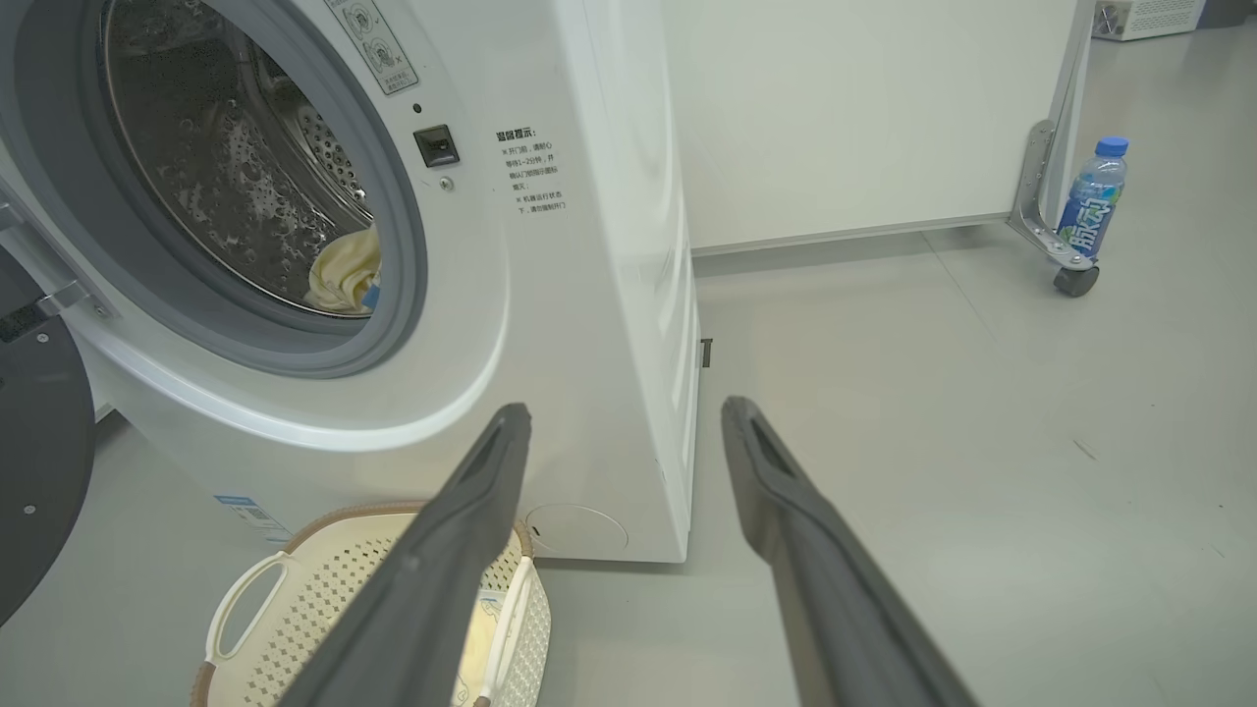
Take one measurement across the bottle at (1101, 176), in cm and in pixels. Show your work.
Real span ≈ 17.3 cm
Opposite edges: (1073, 247), (1117, 137)
Apparent span = sqrt((1117 - 1073)^2 + (247 - 137)^2) = 118 px
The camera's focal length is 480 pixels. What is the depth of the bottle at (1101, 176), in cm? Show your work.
Depth = focal length * real span / apparent span = 480 * 17.3 / 118 = 70.4 cm
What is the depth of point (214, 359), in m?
0.46
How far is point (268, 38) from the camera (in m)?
0.26
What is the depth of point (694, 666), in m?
0.46
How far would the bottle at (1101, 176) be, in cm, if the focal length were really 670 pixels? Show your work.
Depth = focal length * real span / apparent span = 670 * 17.3 / 118 = 98.2 cm
